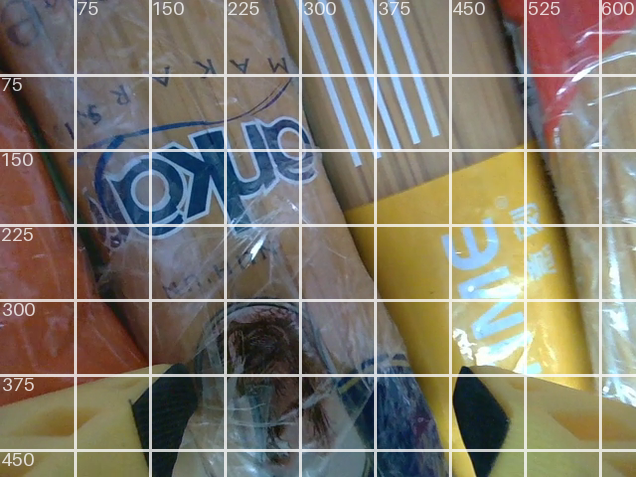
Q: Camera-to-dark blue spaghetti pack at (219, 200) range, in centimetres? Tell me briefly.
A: Roughly 8.5 cm from the viewpoint.
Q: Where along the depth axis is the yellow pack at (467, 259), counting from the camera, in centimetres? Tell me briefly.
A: About 10.7 cm from the camera.
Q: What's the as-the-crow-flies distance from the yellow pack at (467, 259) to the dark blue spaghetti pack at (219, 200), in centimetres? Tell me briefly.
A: Estimated: 6.8 cm.
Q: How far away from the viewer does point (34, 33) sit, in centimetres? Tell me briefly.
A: Estimated at 8.1 cm.
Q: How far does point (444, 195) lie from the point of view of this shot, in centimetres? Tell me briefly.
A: It's 10.5 cm away.
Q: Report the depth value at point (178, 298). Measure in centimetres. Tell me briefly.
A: Estimated at 8.7 cm.
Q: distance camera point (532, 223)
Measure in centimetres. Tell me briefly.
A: The depth is 10.9 cm.
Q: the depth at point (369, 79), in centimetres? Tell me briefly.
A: Looks like 10.3 cm.
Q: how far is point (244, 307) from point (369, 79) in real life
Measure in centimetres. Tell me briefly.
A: Estimated: 6.7 cm.
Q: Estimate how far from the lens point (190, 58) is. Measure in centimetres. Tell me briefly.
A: 8.4 cm.
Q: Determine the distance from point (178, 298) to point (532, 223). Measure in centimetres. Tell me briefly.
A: About 9.6 cm.
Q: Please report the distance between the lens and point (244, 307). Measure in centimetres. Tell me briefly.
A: Its depth is about 8.7 cm.
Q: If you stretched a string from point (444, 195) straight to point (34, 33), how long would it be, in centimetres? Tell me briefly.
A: I get 10.1 cm.
